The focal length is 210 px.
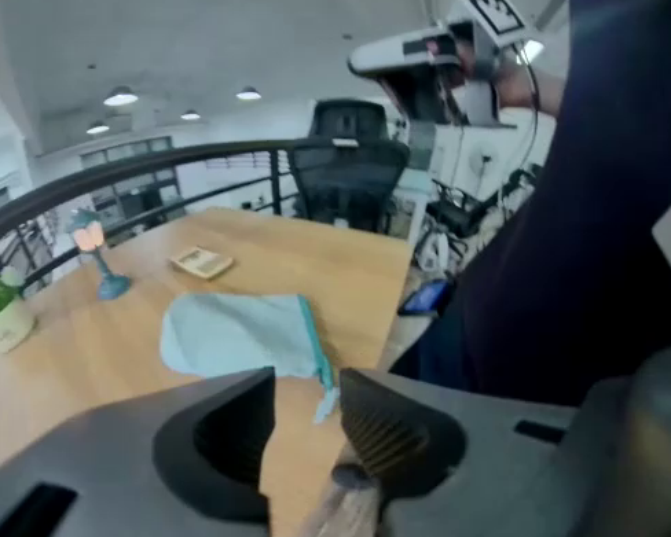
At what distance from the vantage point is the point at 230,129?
450.2 centimetres

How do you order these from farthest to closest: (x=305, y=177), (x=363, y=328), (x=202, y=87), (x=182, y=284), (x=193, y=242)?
(x=202, y=87) → (x=305, y=177) → (x=193, y=242) → (x=182, y=284) → (x=363, y=328)

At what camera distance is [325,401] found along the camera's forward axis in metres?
0.19

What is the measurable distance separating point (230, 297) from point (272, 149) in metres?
1.16

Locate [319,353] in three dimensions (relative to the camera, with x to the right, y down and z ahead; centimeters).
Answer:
(-1.7, 9.9, 22.9)

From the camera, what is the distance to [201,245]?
0.47m

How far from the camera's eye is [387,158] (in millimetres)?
762

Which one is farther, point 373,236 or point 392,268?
point 373,236

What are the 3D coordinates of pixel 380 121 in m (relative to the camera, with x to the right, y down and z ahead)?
(0.184, -0.571, 0.703)

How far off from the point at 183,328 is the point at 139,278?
307mm

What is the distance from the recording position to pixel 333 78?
3.78 meters

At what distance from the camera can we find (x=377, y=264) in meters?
0.44

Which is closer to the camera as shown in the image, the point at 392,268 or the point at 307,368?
the point at 307,368

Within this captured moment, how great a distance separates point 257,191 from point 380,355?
593.2cm

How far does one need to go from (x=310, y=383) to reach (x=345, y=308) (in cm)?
13.5

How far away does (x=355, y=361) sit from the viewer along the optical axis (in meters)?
0.24

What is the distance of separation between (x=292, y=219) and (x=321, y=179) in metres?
0.35

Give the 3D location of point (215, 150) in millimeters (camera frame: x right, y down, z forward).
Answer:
(-542, -548, 777)

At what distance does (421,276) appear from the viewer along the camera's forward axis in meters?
1.81

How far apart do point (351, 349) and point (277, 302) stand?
125 millimetres

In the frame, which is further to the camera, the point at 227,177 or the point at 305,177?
the point at 227,177

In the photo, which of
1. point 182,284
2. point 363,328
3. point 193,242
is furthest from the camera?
point 193,242

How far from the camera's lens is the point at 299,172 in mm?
871
